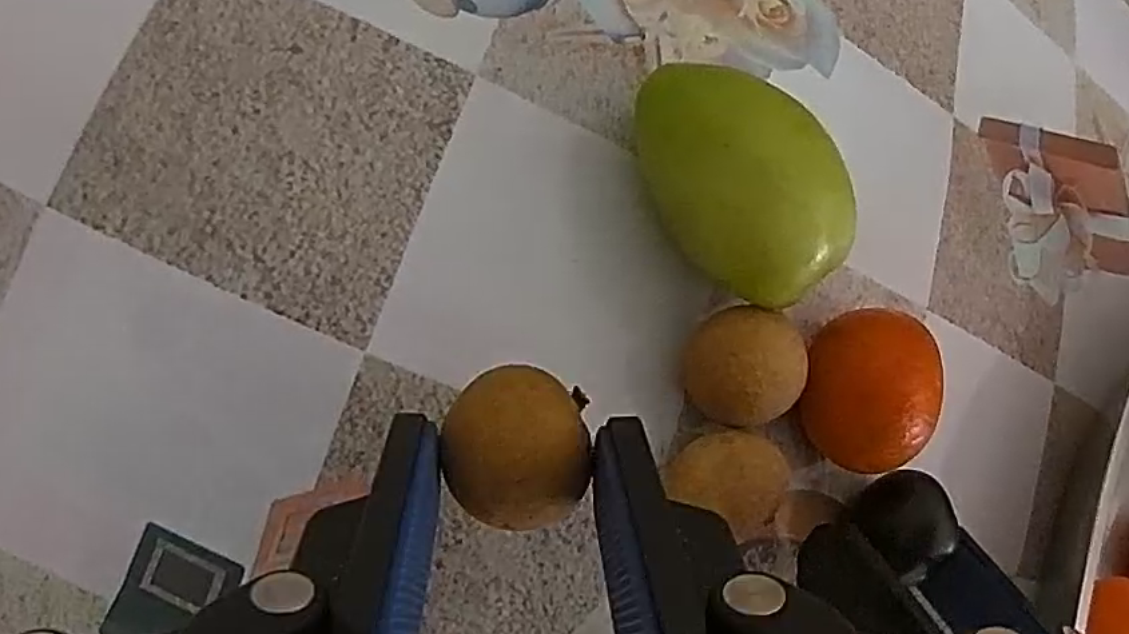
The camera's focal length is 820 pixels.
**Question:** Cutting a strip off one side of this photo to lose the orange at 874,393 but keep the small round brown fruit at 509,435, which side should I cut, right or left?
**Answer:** right

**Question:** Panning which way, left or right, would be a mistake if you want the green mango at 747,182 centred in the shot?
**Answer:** left

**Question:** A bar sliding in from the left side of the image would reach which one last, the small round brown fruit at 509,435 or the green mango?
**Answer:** the green mango

